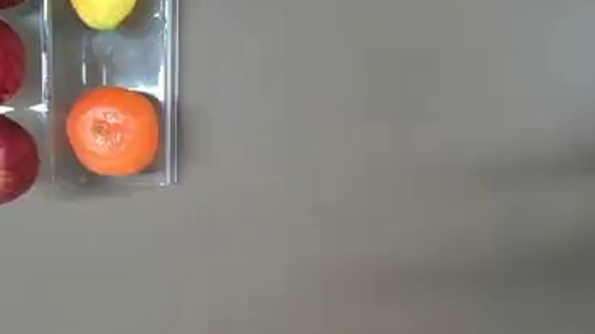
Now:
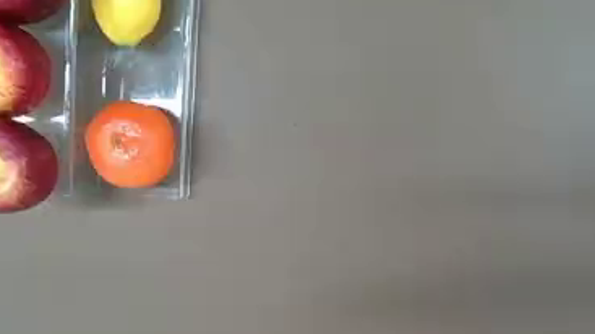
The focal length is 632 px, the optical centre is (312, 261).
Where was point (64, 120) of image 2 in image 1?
[42, 109]
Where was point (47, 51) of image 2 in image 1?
[21, 37]
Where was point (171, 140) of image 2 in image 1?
[155, 125]
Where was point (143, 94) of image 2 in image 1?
[124, 80]
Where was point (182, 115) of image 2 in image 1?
[165, 100]
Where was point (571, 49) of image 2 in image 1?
[564, 18]
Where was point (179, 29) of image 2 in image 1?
[158, 11]
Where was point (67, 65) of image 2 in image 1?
[43, 52]
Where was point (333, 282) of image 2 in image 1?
[326, 267]
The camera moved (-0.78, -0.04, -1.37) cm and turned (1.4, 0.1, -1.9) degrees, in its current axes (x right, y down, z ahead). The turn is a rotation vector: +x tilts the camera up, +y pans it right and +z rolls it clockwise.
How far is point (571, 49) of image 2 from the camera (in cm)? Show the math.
In image 1: (564, 18)
Lens distortion: small
Corrected for the turn = (564, 18) rotated by (-1.4, -0.1, 1.9) degrees = (568, 44)
Parallax in y = 44 - 49 = -5 px, too small to triangulate
Estimated depth ≈ 58.6 cm
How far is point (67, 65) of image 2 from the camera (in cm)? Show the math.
In image 1: (43, 52)
Lens distortion: small
Corrected for the turn = (43, 52) rotated by (-1.4, -0.1, 1.9) degrees = (51, 60)
Parallax in x = 51 - 67 = -16 px
Pixels from centre = 51 - 312 = -261 px
Depth = (focal length * move right - pixels from centre * move ahead) / parallax = (632 * (-0.78) - (-261) * (-1.37)) / (-16) = (-492.96 - 357.57) / (-16) = -850.53 / (-16) = 53.2 cm
